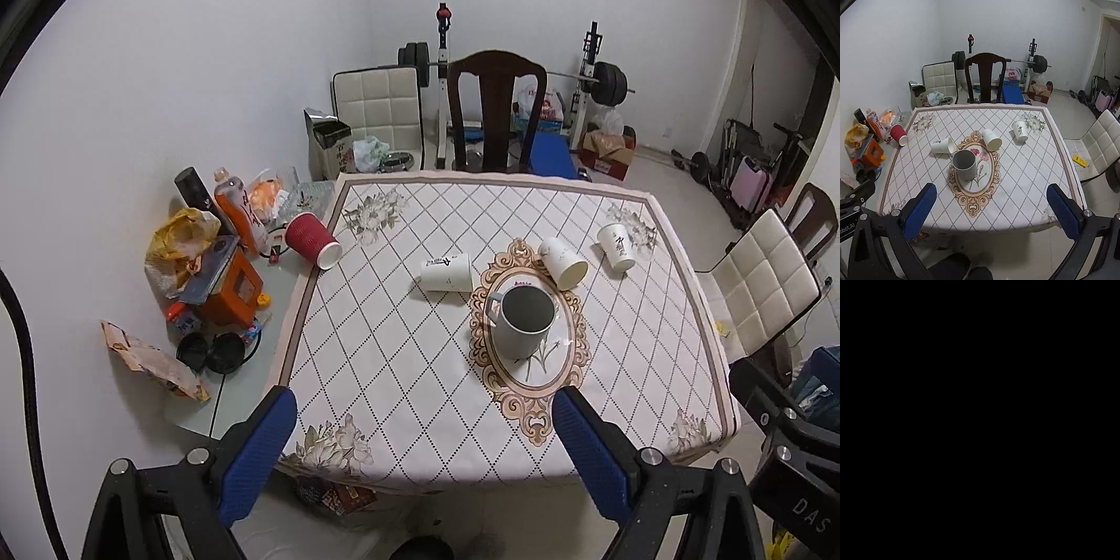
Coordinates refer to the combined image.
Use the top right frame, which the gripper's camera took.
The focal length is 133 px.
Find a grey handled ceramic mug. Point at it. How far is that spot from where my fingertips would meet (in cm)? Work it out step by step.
Where the fingertips would meet: at (992, 183), depth ≈ 12.9 cm
Grey handled ceramic mug: at (965, 165), depth ≈ 48.4 cm
Forward = object depth - fingertip depth = 48.4 - 12.9 = 35.5 cm
Right of the fingertips ≈ -9.8 cm
Down from the fingertips ≈ 3.3 cm
Distance = √(forward² + right² + down²) = √(35.5² + (-9.8)² + 3.3²) = 37.0 cm
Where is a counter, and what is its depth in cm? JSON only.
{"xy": [1026, 183], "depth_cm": 49.9}
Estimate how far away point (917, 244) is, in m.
0.590
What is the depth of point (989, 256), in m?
0.789
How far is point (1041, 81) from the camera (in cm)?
193.3
